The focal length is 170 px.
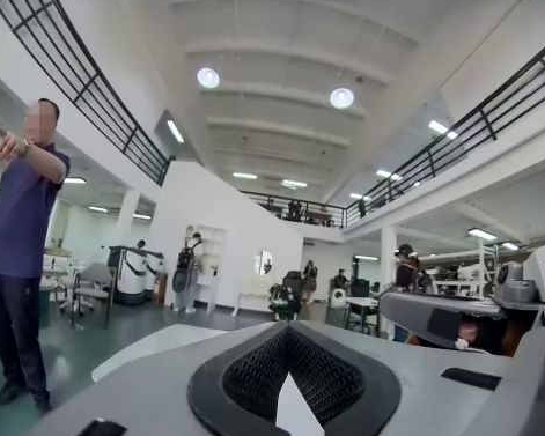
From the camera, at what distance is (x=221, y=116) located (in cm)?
556.3

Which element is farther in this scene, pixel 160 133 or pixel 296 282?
pixel 160 133

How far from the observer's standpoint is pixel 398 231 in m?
3.59

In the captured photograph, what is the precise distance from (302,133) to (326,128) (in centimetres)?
82.7

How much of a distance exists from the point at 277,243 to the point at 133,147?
12.776ft

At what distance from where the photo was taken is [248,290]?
361.0 cm

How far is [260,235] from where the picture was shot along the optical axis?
4.01 meters

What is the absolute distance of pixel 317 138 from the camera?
5719 mm

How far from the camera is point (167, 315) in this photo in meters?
2.43

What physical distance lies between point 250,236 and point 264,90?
4.01 metres

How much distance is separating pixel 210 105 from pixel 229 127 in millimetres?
1021

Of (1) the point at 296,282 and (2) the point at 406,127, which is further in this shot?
(2) the point at 406,127

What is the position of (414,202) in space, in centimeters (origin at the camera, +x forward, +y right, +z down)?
(270.1, 262.9, -34.1)

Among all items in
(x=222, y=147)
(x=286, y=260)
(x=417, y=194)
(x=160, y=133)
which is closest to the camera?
(x=417, y=194)

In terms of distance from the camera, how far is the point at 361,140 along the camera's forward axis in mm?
4900

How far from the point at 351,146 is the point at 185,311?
666.2 centimetres

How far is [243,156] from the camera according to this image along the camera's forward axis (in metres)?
7.37

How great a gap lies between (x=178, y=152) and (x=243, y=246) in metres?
4.95

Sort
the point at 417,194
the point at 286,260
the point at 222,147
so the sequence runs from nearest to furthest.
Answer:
1. the point at 417,194
2. the point at 286,260
3. the point at 222,147

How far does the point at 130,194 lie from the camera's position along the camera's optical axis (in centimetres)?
320.6

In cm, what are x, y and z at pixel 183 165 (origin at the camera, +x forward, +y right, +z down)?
(429.6, -231.3, -138.5)

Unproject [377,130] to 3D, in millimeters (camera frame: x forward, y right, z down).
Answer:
(4107, 2806, -2464)
